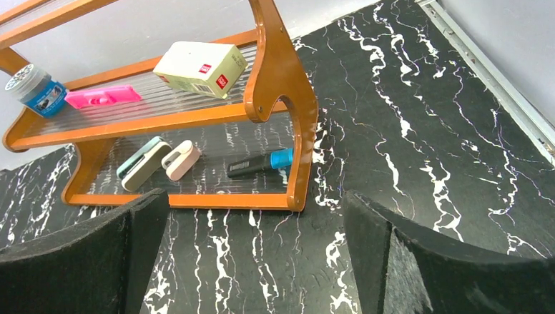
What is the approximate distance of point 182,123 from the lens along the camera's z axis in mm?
348

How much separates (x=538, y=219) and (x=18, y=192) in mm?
995

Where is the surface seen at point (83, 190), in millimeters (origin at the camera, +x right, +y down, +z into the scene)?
(-394, 67, 613)

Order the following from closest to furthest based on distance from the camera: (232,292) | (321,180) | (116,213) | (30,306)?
(30,306)
(116,213)
(232,292)
(321,180)

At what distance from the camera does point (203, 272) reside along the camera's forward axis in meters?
0.416

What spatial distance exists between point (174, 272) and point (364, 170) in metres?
0.300

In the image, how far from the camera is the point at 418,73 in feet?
1.496

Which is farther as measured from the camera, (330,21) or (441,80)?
(330,21)

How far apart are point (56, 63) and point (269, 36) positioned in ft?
1.772

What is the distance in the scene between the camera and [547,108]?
35.1cm

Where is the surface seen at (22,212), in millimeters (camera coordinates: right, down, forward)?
(-582, 126, 683)

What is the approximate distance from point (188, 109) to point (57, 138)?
0.797 ft

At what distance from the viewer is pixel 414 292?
78mm

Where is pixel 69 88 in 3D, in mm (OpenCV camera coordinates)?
(-366, -120, 532)

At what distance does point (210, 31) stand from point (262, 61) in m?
0.347

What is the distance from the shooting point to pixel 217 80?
1.087 feet

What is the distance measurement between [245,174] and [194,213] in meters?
0.110

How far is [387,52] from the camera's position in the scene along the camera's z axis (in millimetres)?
503

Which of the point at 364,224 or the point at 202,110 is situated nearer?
the point at 364,224

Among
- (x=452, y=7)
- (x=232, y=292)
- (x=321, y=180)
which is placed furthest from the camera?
(x=452, y=7)

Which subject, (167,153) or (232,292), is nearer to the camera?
(232,292)

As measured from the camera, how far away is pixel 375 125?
1.432ft

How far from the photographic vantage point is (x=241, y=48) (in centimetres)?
38.8
